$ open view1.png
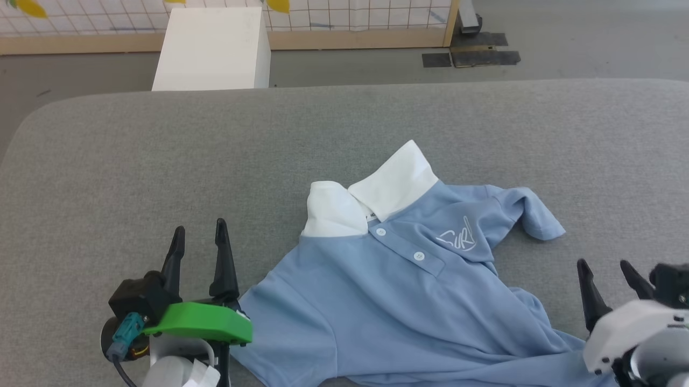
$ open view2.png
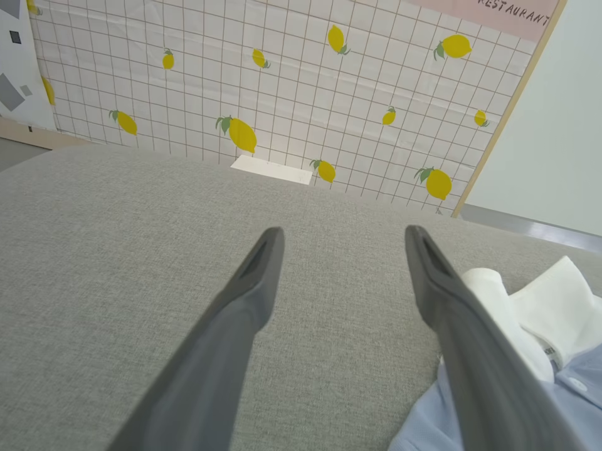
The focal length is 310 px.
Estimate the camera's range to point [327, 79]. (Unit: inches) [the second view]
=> 30.2 in
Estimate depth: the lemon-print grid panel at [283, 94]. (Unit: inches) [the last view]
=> 31.9 in
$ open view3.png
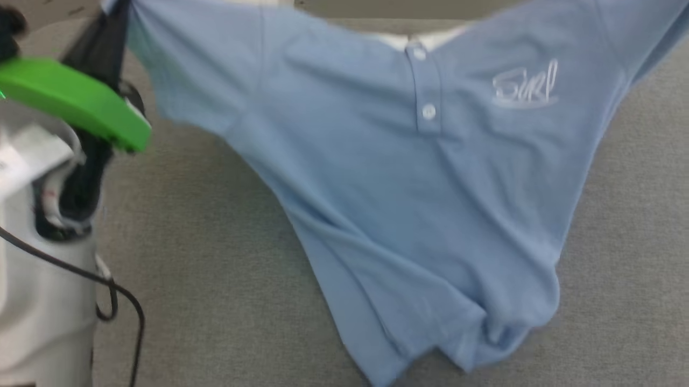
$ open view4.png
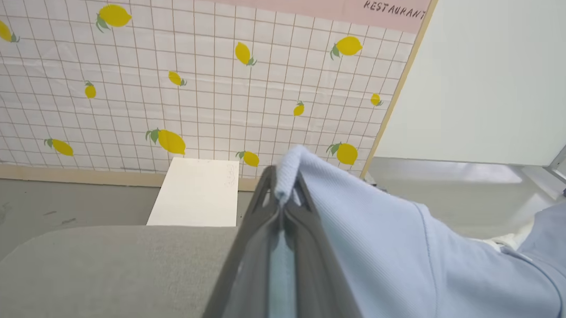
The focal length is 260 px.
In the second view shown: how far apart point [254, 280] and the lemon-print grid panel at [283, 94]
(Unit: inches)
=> 32.0 in
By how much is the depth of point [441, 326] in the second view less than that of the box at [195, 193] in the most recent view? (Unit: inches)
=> 26.2 in
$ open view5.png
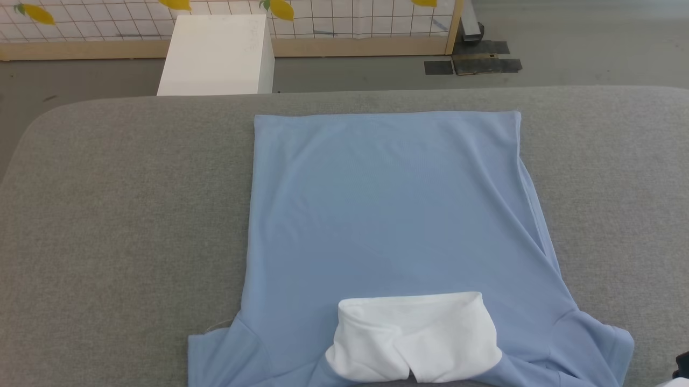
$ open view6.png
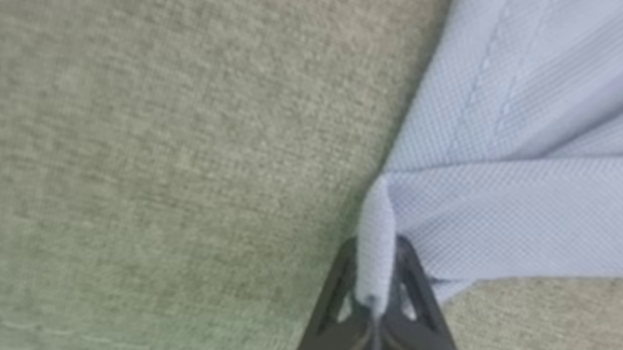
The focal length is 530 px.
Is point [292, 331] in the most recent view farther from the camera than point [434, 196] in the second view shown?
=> No
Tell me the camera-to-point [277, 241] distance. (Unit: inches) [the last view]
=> 3.8 in
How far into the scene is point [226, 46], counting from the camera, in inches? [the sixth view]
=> 3.4 in
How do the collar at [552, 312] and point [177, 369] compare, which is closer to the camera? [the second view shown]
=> Point [177, 369]
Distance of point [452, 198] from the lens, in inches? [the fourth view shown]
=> 46.6 in
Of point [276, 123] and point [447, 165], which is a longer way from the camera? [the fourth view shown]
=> Point [447, 165]
